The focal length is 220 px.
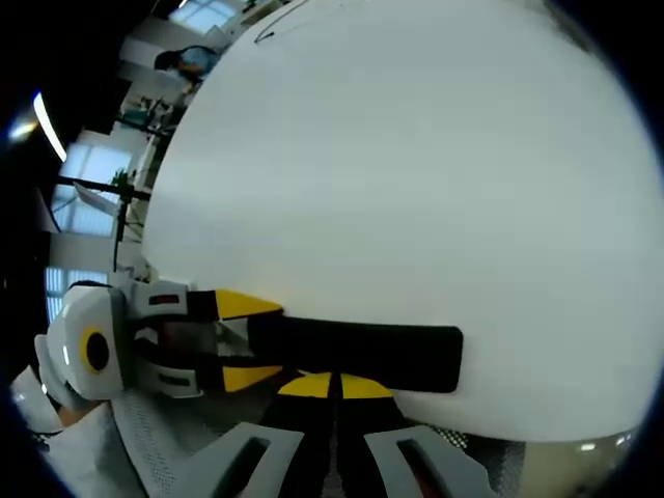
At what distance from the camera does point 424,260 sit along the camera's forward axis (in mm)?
124

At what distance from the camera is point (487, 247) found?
105 millimetres

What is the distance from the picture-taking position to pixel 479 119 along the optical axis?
0.342 ft

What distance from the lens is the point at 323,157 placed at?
0.169 meters

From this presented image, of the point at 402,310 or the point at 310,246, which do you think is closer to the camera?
the point at 402,310

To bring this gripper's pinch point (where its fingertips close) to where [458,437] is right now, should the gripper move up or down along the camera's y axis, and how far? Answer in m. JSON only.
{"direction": "down", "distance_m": 0.051}

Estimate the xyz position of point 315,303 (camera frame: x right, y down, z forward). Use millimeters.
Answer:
(-13, 26, 160)

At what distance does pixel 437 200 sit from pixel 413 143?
4.8 cm

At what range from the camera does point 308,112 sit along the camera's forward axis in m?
0.185

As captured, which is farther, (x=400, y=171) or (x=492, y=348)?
(x=400, y=171)

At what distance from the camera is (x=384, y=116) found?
0.143 m

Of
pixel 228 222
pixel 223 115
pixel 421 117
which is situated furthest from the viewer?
pixel 223 115

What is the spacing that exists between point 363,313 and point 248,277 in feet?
0.397

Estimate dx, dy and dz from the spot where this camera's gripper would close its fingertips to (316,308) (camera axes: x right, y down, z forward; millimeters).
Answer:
(-24, -25, 31)

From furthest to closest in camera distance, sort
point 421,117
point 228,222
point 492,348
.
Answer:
1. point 228,222
2. point 421,117
3. point 492,348

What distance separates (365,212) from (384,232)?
2.1 centimetres

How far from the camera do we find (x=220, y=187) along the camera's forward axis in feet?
0.829

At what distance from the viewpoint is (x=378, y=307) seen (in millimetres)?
136

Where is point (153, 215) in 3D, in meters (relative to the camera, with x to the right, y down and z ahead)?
(-0.556, -0.162, 0.490)

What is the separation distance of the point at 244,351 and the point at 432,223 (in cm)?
19.8

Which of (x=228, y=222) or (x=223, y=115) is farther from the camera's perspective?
(x=223, y=115)

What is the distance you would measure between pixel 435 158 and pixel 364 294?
0.104 m

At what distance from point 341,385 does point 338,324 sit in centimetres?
5.1

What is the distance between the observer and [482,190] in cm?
10.6

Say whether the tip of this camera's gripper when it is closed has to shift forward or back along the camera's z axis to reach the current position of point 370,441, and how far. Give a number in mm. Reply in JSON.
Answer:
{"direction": "back", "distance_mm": 77}

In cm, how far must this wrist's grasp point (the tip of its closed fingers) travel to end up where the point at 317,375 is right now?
3.1

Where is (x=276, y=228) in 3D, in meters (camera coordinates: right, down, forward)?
(-0.051, -0.035, 0.187)
